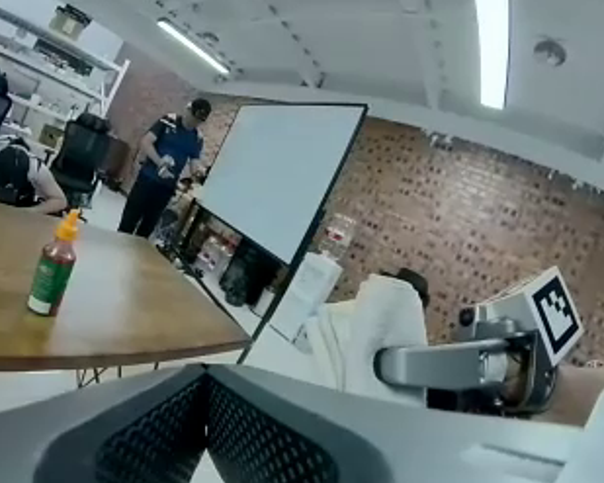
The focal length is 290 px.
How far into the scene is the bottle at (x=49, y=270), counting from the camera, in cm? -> around 32.6cm
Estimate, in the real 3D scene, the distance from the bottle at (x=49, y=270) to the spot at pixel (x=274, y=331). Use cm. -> around 277.5cm
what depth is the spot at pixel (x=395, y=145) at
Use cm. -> around 323.9cm
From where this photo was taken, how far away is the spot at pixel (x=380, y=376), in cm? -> around 20.7cm
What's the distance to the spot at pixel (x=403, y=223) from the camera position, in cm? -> around 309.9cm
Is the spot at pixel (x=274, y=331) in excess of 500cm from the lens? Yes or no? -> no
